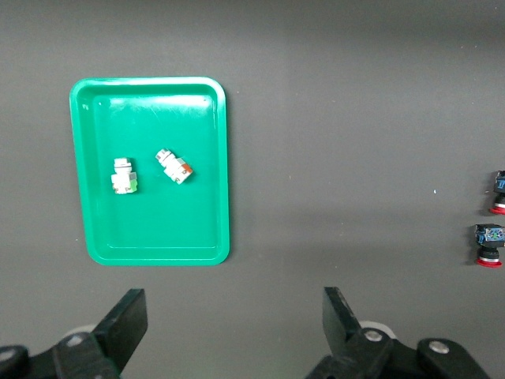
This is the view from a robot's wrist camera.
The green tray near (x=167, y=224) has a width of 26.6 centimeters.
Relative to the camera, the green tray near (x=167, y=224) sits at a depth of 57.9 centimeters.
